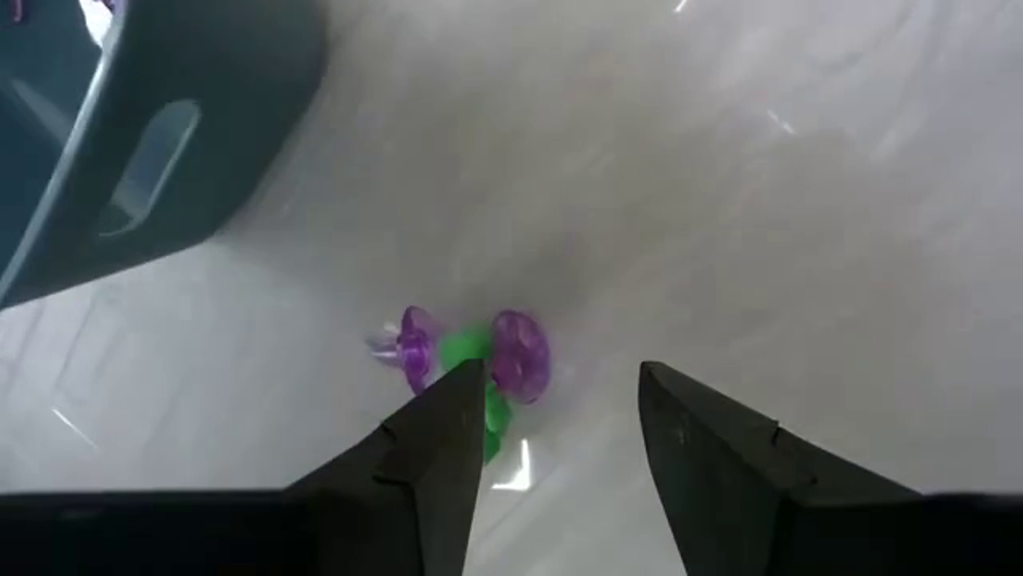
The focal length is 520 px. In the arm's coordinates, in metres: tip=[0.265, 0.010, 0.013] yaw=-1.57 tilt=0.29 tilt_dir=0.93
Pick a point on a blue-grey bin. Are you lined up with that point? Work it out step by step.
Blue-grey bin: pixel (122, 143)
Where the gripper would land: (576, 354)
Offset right in the picture ≈ -0.071 m
Offset up in the picture ≈ 0.048 m
Picture right, in the arm's axes = (cos(yaw), sin(yaw)) = (cos(-1.57), sin(-1.57)) = (0.001, -1.000)
Picture up, in the arm's axes = (-sin(yaw), cos(yaw)) = (1.000, 0.001)
Move = offset right × picture right + offset up × picture up = -0.071 × (0.001, -1.000) + 0.048 × (1.000, 0.001) = (0.048, 0.071) m
Goal = tip + move = (0.265, 0.010) + (0.048, 0.071) = (0.313, 0.081) m
Distance to move = √(0.048² + 0.071²) = 0.086 m
Lined up (within 0.02 m)? 0.086 ≥ 0.02, so no
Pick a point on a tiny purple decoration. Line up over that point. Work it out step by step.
Tiny purple decoration: pixel (520, 360)
Where the gripper would land: (576, 354)
Offset right in the picture ≈ -0.014 m
Offset up in the picture ≈ -0.002 m
Picture right, in the arm's axes = (cos(yaw), sin(yaw)) = (cos(-1.57), sin(-1.57)) = (0.001, -1.000)
Picture up, in the arm's axes = (-sin(yaw), cos(yaw)) = (1.000, 0.001)
Move = offset right × picture right + offset up × picture up = -0.014 × (0.001, -1.000) + (-0.002) × (1.000, 0.001) = (-0.002, 0.014) m
Goal = tip + move = (0.265, 0.010) + (-0.002, 0.014) = (0.263, 0.024) m
Distance to move = √((-0.002)² + 0.014²) = 0.014 m
Lined up to begin with (within 0.02 m)? 0.014 < 0.02, so yes
